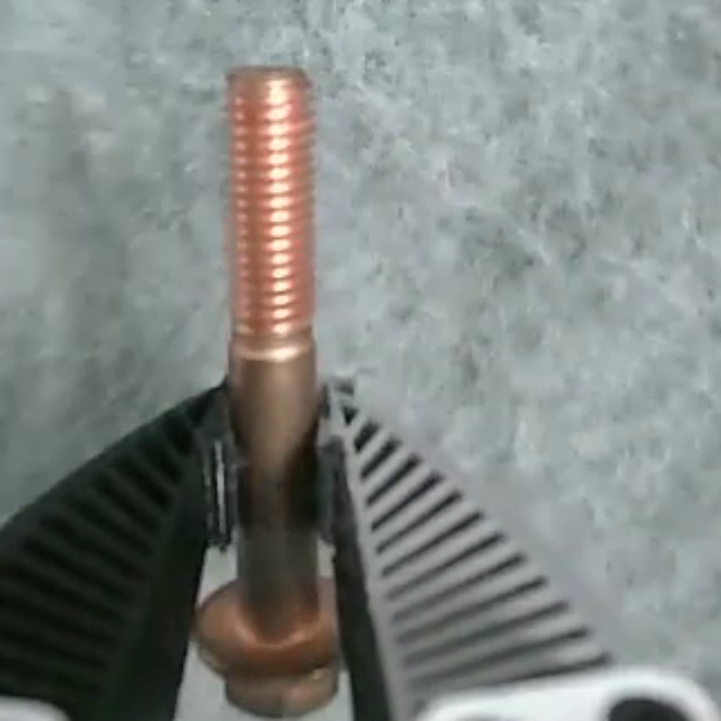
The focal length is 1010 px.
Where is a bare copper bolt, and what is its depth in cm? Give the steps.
Pixel: (267, 231)
Opposite edges: (266, 68), (266, 715)
Apparent span = 715 - 68 = 647 px
Actual span: about 7.9 cm
Distance from the camera = focal length * actual span / apparent span = 1010 * 7.9 / 647 = 12.3 cm
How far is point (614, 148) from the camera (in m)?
0.17
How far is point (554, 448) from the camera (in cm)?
18.3
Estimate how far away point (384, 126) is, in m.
0.17
